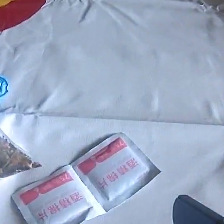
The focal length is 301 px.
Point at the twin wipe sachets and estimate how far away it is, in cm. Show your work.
Pixel: (87, 183)
Opposite edges: (26, 221), (144, 153)
Span in pixels = √((144 - 26)² + (221 - 153)²) = 136 px
True span ≈ 10.0 cm
Distance = focal length · true span / span in pixels = 301 · 10.0 / 136 = 22.1 cm
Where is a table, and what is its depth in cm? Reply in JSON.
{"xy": [167, 62], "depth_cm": 31.9}
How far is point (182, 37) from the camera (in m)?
0.36
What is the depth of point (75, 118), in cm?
25.8
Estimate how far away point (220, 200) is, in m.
0.20
